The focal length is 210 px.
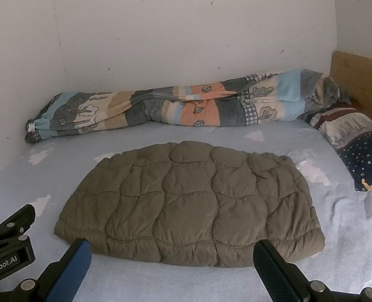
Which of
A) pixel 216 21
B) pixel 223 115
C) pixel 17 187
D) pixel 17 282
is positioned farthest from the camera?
pixel 216 21

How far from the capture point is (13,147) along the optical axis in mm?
883

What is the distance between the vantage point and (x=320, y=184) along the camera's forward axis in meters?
0.540

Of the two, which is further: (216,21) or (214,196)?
(216,21)

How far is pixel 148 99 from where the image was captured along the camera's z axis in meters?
0.995

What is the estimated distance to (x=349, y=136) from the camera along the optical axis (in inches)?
28.03

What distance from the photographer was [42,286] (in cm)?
6.0

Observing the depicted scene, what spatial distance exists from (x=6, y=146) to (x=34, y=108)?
1.064ft

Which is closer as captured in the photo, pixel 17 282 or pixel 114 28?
pixel 17 282

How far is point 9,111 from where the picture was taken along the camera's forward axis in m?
0.836

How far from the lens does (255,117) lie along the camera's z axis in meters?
0.926

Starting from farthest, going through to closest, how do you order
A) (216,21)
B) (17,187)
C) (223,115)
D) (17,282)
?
(216,21) > (223,115) > (17,187) > (17,282)

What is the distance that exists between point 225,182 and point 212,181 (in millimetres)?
27

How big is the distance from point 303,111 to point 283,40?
618 millimetres

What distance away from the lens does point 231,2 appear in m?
1.092

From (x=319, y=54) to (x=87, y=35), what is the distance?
63.59 inches

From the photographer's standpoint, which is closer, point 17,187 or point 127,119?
point 17,187

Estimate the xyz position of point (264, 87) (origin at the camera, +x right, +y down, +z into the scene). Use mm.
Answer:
(388, -324, 981)

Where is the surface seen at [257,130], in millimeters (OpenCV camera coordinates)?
(315, -98, 906)

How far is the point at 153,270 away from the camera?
1.148 feet

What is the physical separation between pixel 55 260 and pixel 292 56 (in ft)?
5.301

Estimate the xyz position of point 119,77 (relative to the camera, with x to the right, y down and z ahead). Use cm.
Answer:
(-45.6, -52.7, 138.7)

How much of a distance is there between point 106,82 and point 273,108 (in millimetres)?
1121
